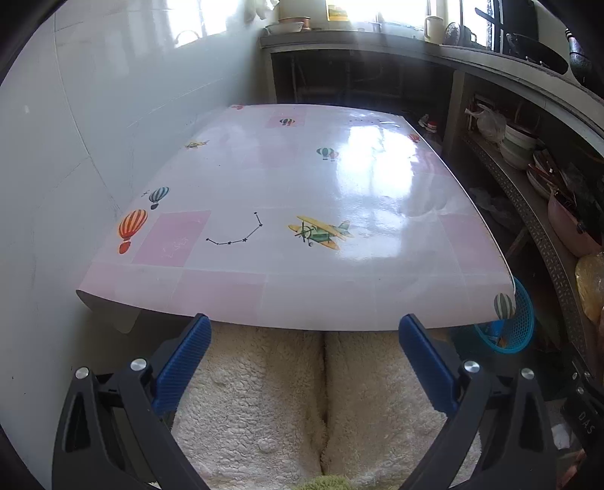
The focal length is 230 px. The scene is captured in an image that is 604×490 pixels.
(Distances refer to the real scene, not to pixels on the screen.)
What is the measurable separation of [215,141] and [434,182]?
1.501 ft

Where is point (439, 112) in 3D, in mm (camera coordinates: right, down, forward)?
(944, -964, 1161)

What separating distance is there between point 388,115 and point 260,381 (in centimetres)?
65.7

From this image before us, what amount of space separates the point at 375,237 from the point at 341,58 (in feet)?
4.242

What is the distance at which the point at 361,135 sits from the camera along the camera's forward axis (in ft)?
1.382

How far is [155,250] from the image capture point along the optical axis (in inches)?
9.98

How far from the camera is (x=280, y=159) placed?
14.52 inches

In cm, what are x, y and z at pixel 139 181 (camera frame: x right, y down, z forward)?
(-36.4, -16.1, 40.8)

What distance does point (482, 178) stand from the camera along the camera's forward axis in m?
0.954

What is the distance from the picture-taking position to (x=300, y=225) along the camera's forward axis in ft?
0.849

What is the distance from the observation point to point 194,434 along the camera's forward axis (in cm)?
14.1

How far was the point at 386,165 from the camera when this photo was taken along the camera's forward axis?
33.9 cm

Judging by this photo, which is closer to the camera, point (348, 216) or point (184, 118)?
point (348, 216)

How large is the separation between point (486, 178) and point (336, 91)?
114.0 cm

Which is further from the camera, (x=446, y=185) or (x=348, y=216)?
(x=446, y=185)

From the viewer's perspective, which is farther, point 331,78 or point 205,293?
point 331,78

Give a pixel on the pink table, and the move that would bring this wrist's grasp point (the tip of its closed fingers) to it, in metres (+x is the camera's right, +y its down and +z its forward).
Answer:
(302, 211), offset (0.001, -0.085, 0.143)

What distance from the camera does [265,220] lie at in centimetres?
26.9

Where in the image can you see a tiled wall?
(94, 132)
